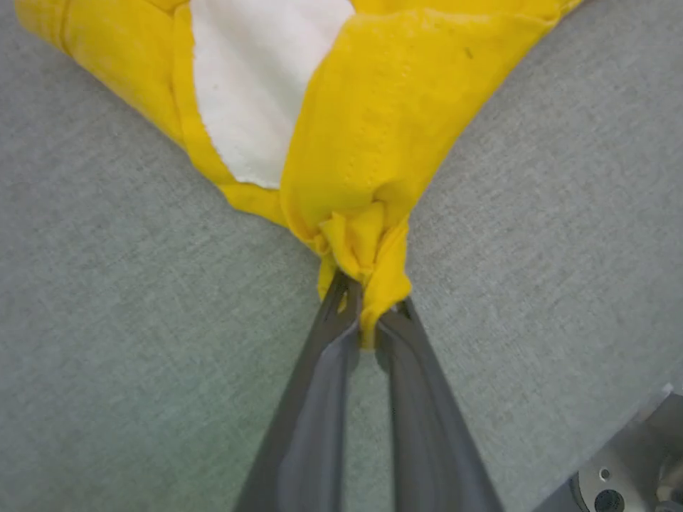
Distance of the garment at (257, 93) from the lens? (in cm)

9.5 cm

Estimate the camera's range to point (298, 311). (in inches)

4.3 in

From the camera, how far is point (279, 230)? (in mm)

109 mm

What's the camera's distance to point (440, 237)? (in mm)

111 mm

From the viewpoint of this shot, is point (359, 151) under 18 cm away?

yes

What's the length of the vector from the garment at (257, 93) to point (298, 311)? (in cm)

6.4 cm

